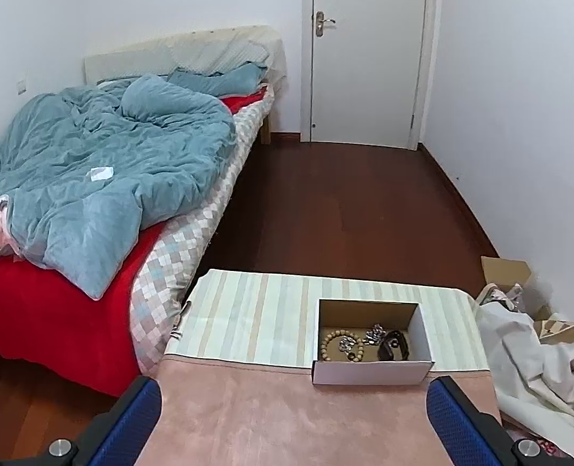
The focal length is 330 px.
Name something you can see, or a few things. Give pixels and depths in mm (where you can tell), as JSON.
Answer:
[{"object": "small white cardboard box", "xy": [371, 371], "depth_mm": 439}, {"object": "silver chain", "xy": [374, 333]}, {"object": "striped cloth", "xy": [257, 315], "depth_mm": 588}, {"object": "bed", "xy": [75, 218], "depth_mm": 608}, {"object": "wooden bead bracelet", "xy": [339, 345]}, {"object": "table", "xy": [305, 464], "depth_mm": 365}]

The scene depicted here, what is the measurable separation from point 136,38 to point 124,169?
1.88 m

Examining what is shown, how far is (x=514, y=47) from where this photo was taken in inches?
41.19

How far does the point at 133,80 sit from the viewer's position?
2.02 meters

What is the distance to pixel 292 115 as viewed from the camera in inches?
96.66

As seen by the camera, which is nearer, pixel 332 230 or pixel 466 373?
pixel 466 373

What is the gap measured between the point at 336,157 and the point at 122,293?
6.544 feet

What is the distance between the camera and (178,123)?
1239mm

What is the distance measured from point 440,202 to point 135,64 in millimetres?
2402

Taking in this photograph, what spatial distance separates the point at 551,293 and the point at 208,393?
46.07 inches

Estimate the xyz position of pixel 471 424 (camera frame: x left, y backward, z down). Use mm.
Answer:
(-54, -71, 53)

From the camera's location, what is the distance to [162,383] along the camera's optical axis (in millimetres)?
465

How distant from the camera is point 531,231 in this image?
3.462ft

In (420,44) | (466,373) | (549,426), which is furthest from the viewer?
(420,44)

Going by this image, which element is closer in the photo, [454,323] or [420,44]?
[454,323]

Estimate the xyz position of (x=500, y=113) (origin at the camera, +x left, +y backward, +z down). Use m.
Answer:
(-1.011, -1.270, -0.624)

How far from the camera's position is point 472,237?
157.5cm

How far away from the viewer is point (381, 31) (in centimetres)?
199.3
